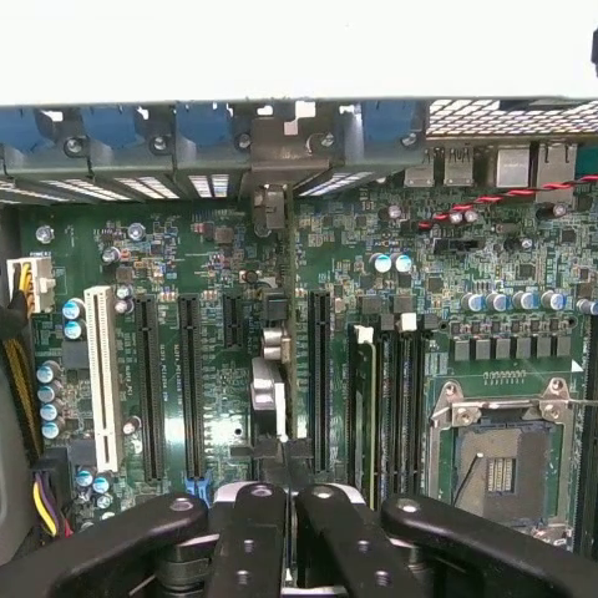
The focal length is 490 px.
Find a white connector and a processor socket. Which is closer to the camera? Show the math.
White connector: at (102, 373), depth ≈ 22.3 cm
Processor socket: at (505, 464), depth ≈ 25.2 cm
Depths: 22.3 < 25.2
Closer: white connector
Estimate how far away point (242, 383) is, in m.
0.24
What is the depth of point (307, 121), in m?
0.12
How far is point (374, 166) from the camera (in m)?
0.13
